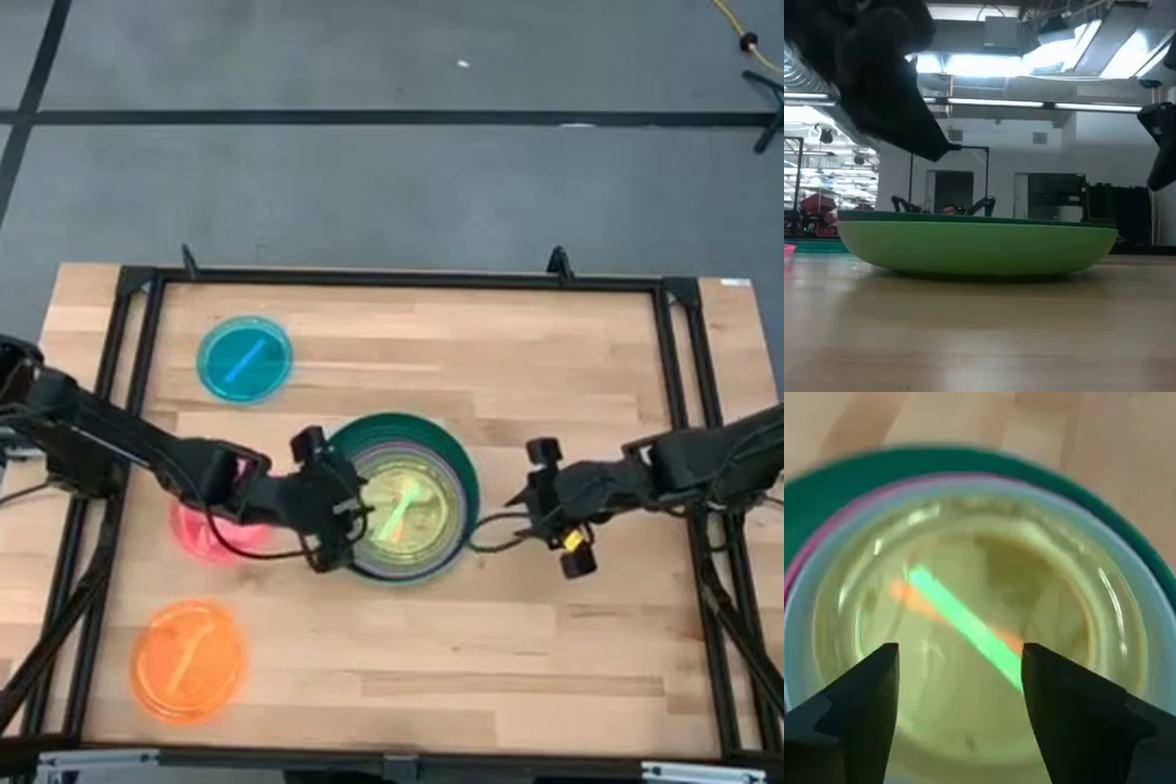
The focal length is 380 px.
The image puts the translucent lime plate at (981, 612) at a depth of 22 cm.
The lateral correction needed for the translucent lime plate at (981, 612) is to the right.
